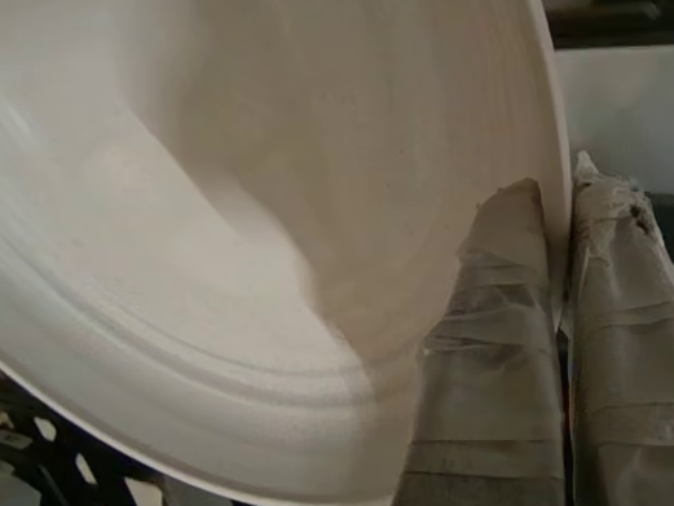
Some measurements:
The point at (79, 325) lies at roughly 22 centimetres from the camera.
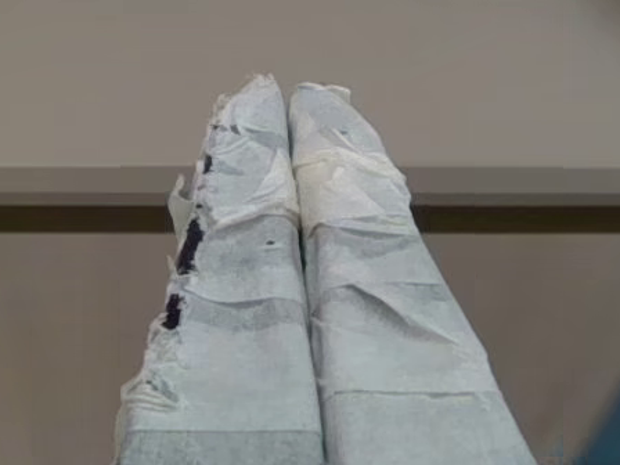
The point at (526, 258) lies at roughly 38 centimetres from the camera.
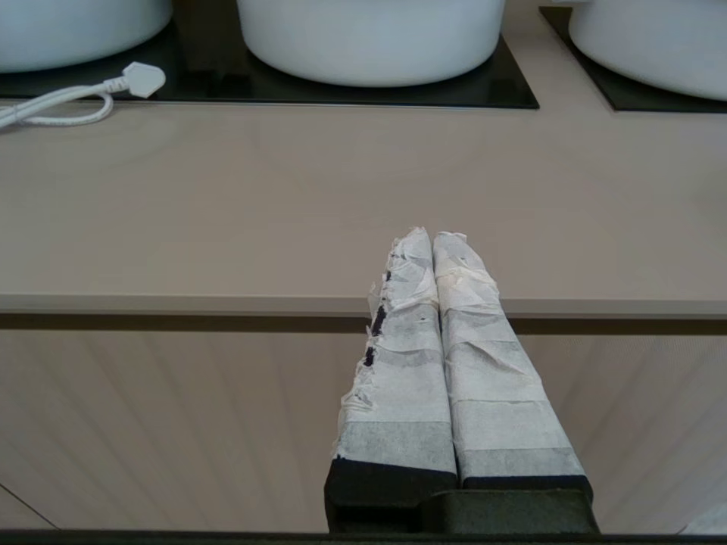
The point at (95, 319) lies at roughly 35 centimetres from the camera.
